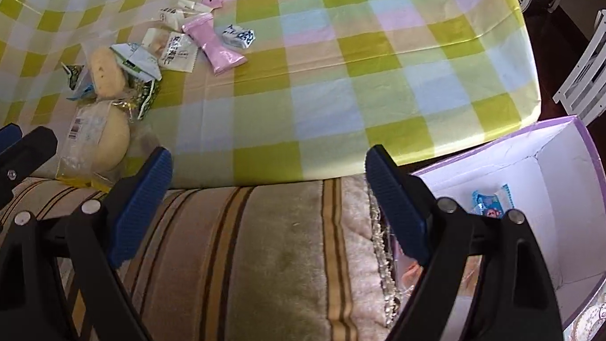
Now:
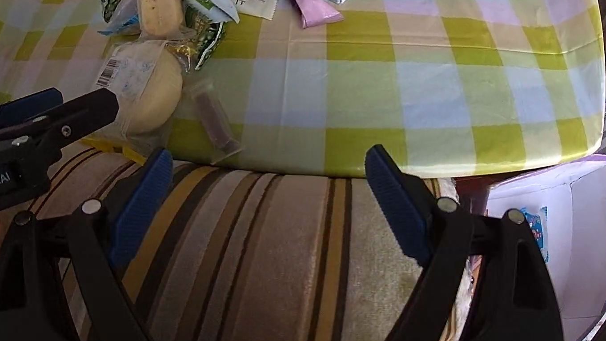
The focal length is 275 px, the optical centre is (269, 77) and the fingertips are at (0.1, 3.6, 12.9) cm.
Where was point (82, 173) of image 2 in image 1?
[63, 202]
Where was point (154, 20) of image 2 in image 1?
[104, 85]
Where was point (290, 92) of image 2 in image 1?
[206, 126]
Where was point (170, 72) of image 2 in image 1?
[118, 123]
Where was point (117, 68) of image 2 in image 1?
[81, 124]
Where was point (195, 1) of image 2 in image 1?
[128, 68]
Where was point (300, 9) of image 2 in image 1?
[210, 60]
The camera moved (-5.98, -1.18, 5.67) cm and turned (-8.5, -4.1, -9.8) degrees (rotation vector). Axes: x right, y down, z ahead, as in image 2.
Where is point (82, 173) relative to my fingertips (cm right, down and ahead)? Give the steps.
Same point in image 1: (63, 202)
Lens distortion: too large to triangulate
Depth by eye ≈ 14.5 cm
Right of the camera ≈ -12.6 cm
Down from the camera ≈ 6.4 cm
Offset = (right, down, depth) − fingertips = (-12.6, 6.4, 14.5) − (0.1, 3.6, 12.9) = (-12.7, 2.8, 1.6) cm
Between the fingers? no
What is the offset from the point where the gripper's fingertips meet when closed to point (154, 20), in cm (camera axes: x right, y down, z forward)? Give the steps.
Same point in image 1: (104, 85)
Lens distortion: too large to triangulate
Depth by eye ≈ 20.6 cm
Right of the camera ≈ -9.4 cm
Down from the camera ≈ -4.7 cm
Offset = (right, down, depth) − fingertips = (-9.4, -4.7, 20.6) − (0.1, 3.6, 12.9) = (-9.5, -8.3, 7.7) cm
Between the fingers? no
